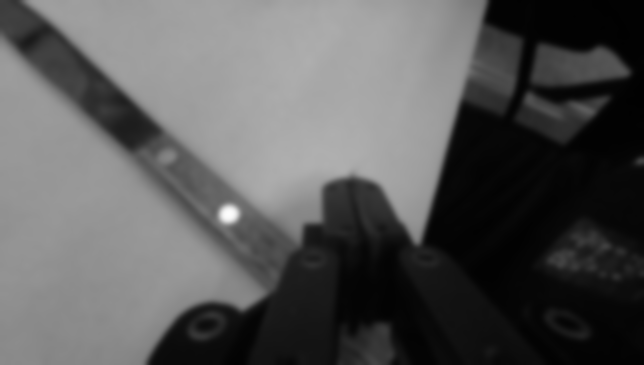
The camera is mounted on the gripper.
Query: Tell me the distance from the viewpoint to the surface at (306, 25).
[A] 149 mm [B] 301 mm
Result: A
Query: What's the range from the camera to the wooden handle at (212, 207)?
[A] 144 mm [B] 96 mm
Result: B
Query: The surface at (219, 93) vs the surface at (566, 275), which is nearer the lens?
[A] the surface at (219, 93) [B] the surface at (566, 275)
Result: A
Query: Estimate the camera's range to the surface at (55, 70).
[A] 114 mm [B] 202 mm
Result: A
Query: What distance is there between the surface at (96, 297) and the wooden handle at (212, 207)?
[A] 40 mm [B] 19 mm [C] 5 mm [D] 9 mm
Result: A
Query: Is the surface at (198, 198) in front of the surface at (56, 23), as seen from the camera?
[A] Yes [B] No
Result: A
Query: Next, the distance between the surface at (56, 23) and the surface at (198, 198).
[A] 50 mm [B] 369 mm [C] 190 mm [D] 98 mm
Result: D
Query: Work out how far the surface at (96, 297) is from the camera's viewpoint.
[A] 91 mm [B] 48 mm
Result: A
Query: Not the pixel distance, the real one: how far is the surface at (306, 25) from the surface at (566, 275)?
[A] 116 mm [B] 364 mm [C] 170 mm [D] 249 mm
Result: C
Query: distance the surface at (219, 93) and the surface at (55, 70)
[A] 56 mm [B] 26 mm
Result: A
